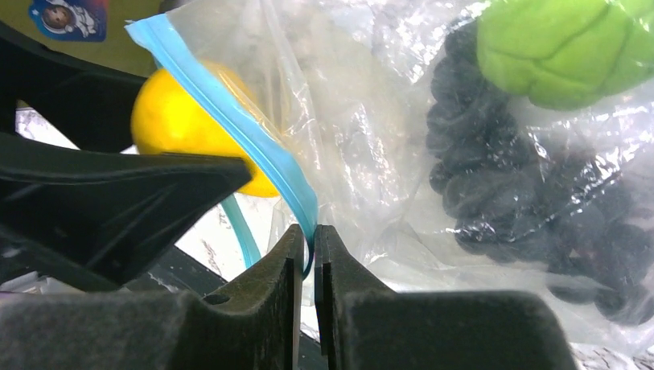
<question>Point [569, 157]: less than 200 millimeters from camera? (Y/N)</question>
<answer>Y.</answer>
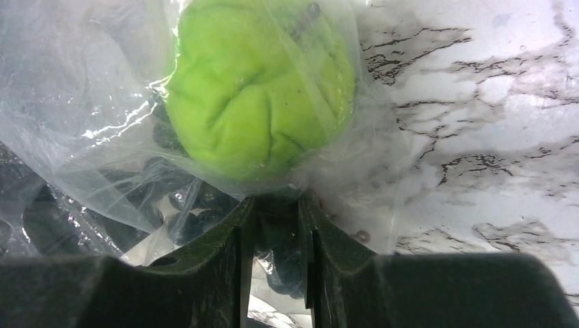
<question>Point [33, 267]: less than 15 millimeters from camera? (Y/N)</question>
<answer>N.</answer>
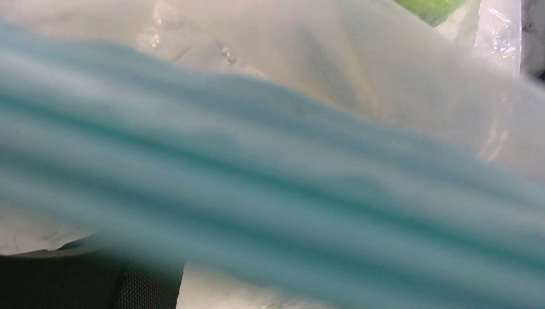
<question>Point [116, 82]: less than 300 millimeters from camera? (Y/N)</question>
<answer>Y.</answer>
